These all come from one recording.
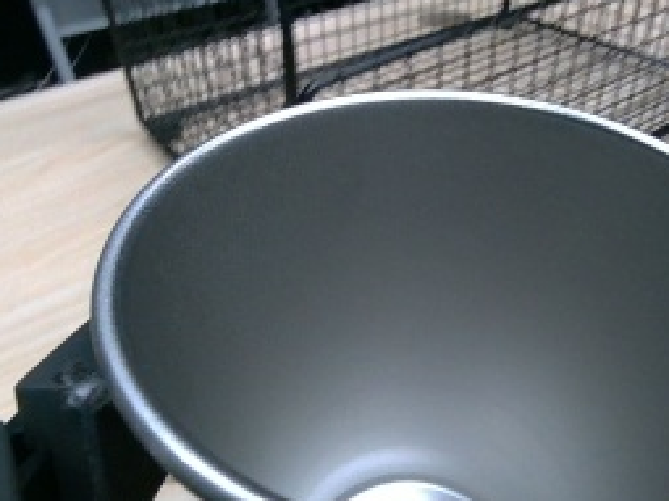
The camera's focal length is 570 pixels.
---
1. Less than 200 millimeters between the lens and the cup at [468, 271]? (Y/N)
Y
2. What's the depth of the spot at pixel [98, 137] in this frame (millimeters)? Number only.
363
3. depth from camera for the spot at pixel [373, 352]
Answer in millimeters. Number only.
121
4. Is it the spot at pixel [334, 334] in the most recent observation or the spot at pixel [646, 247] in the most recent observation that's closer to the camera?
spot at pixel [646, 247] in the most recent observation
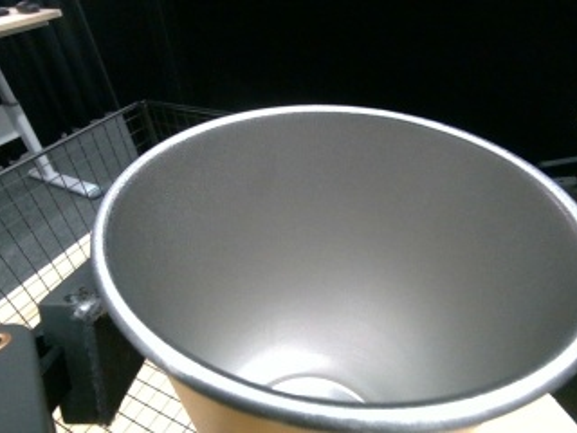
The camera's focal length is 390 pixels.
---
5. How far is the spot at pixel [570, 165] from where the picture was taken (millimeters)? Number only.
328
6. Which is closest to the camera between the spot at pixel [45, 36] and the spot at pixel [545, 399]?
spot at pixel [545, 399]
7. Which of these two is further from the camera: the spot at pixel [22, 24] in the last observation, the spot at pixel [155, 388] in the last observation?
spot at pixel [22, 24] in the last observation
